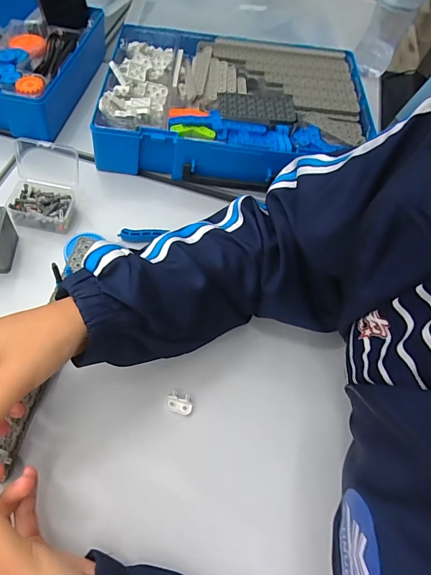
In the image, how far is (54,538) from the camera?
273mm

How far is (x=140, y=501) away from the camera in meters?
0.305

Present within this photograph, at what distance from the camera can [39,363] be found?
23.6cm

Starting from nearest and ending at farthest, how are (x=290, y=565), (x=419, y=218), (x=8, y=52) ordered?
(x=419, y=218) → (x=290, y=565) → (x=8, y=52)

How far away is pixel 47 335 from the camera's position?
240 mm

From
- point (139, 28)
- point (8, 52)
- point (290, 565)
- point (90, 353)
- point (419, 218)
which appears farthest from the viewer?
point (139, 28)

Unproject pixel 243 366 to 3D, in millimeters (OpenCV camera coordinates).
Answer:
(22, 79, 379)

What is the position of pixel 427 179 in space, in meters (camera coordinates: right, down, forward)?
(0.118, -0.062, 0.242)

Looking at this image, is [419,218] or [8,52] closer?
[419,218]

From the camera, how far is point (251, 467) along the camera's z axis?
0.342 metres

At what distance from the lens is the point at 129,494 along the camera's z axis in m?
0.305

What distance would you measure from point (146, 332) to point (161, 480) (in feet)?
0.451

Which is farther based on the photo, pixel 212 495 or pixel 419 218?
pixel 212 495

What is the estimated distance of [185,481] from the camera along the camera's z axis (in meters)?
0.324

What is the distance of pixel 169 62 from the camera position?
53.6 cm

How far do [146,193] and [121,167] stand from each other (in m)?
0.050

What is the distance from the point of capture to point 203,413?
351 mm

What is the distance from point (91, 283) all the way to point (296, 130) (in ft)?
1.166

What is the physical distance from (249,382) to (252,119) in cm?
33.1

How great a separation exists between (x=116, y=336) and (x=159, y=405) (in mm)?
103

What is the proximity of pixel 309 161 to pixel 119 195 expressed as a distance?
23.5 centimetres

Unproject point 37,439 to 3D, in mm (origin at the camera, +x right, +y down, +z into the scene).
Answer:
(-163, 137, 307)

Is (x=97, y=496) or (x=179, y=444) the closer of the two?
(x=97, y=496)
